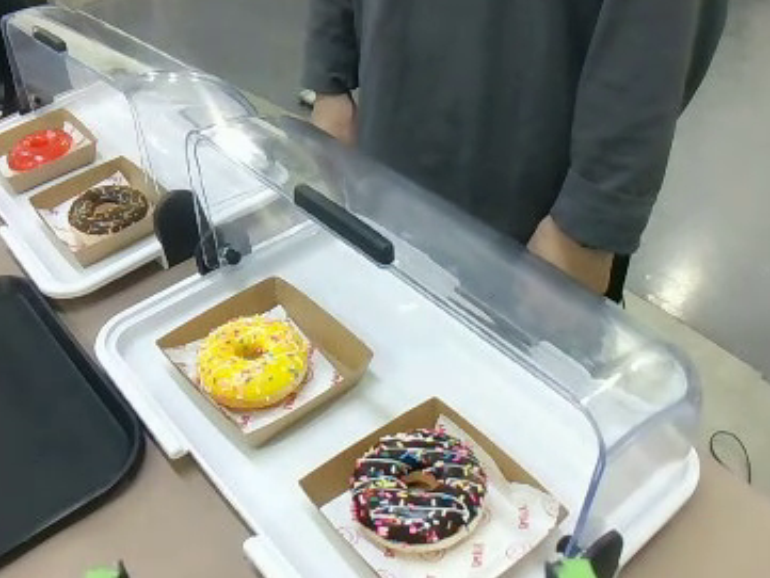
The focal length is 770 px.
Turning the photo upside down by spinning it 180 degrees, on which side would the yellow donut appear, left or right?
Right
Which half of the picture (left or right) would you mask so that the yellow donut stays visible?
Right
